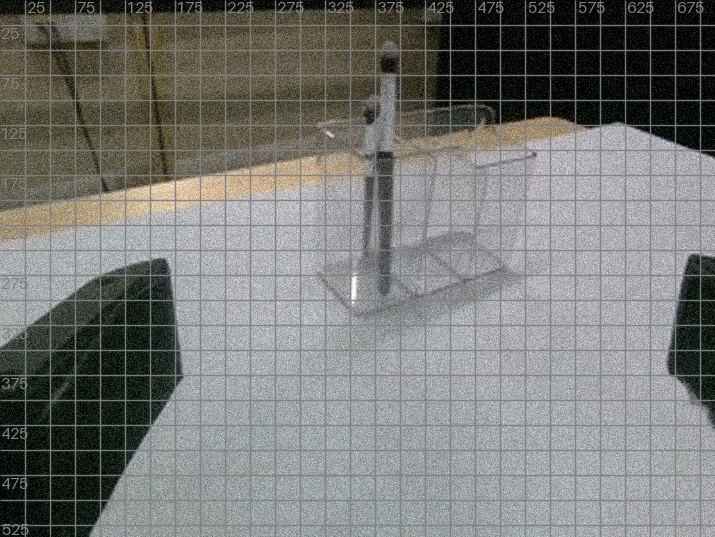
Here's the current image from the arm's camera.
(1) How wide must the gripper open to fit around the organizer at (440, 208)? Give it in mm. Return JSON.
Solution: {"answer_mm": 135}
